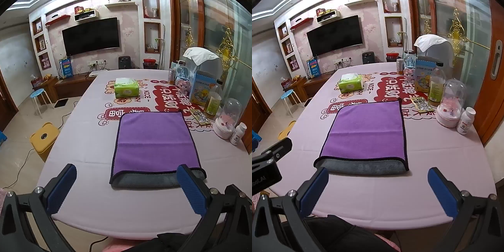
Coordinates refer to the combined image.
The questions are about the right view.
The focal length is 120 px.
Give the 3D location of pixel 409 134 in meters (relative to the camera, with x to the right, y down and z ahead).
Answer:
(0.109, 0.029, 0.408)

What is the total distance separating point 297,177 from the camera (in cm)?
32.6

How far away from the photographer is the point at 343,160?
34.5 centimetres

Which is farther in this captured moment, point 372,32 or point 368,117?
point 372,32

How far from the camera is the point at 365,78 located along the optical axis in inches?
30.92

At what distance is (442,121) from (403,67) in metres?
0.510

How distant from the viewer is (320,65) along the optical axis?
7.210 ft

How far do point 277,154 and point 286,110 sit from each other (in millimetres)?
3045

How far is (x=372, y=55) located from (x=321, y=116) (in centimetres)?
182.9

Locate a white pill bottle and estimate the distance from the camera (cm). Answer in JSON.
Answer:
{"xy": [466, 121], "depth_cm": 33.3}

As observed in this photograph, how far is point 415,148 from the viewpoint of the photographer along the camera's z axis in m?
0.365

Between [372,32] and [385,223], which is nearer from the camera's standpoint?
[385,223]

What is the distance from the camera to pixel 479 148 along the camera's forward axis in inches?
12.62

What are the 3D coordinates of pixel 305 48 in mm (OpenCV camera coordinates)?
(-1574, -1731, 1833)

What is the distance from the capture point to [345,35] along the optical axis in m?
1.697

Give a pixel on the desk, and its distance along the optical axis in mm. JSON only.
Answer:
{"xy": [378, 203], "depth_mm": 260}

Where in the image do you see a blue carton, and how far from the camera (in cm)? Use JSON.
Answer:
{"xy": [423, 76], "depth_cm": 52.6}

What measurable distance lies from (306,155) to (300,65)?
273.9 centimetres

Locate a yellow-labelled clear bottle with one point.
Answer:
(436, 83)

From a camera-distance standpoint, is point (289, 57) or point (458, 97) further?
point (289, 57)

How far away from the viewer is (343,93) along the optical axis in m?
0.671
